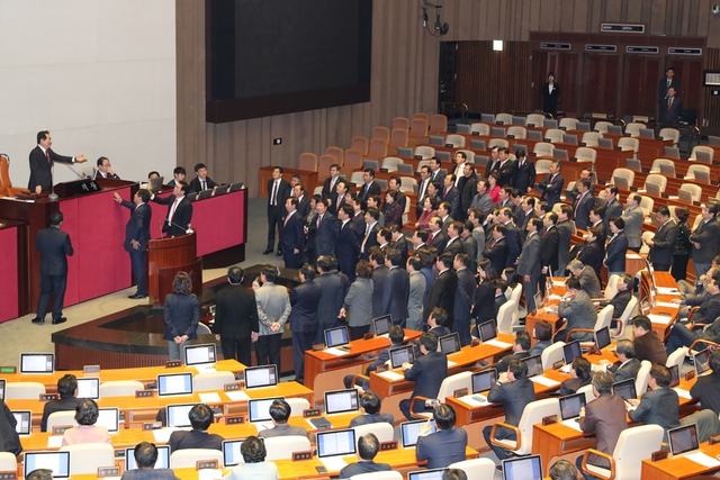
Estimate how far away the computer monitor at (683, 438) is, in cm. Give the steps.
Endpoints: (668, 443), (698, 435)
True size ≈ 23.9 cm
Size in pixels = √((698 − 668)² + (443 − 435)²) = 31 px
Focal length ≈ 1030 px
Depth = focal length × true size ÷ size in pixels = 1030 × 23.9 ÷ 31 = 794.1 cm
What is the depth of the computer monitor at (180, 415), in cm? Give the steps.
Endpoints: (165, 407), (192, 407)
True size ≈ 22.0 cm
Size in pixels = 192 − 165 = 27 px
Depth = focal length × true size ÷ size in pixels = 1030 × 22.0 ÷ 27 = 839.3 cm
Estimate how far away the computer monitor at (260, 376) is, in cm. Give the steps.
Endpoints: (244, 378), (277, 375)
True size ≈ 30.5 cm
Size in pixels = √((277 − 244)² + (378 − 375)²) = 33 px
Depth = focal length × true size ÷ size in pixels = 1030 × 30.5 ÷ 33 = 952.0 cm
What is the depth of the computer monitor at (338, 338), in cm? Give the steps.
Endpoints: (324, 339), (348, 334)
True size ≈ 25.8 cm
Size in pixels = √((348 − 324)² + (339 − 334)²) = 25 px
Depth = focal length × true size ÷ size in pixels = 1030 × 25.8 ÷ 25 = 1063.0 cm
